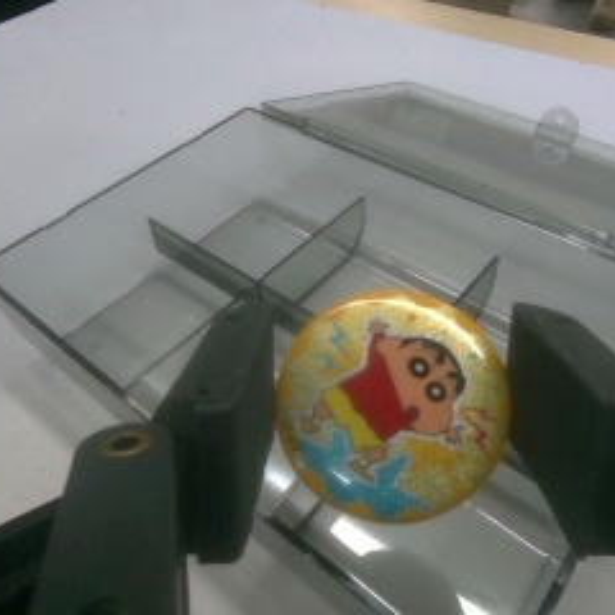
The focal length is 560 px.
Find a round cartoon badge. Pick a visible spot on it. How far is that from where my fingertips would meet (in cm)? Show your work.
Where the fingertips would meet: pixel (386, 339), depth ≈ 11.2 cm
Round cartoon badge: pixel (393, 390), depth ≈ 8.5 cm
Forward = object depth − fingertip depth = 8.5 − 11.2 = -2.7 cm
Right of the fingertips ≈ -0.1 cm
Down from the fingertips ≈ 0.6 cm
Straight-line distance = √(forward² + right² + down²) = √((-2.7)² + (-0.1)² + 0.6²) = 2.8 cm
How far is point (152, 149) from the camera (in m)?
0.30
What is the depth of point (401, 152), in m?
0.29
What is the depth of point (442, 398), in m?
0.08
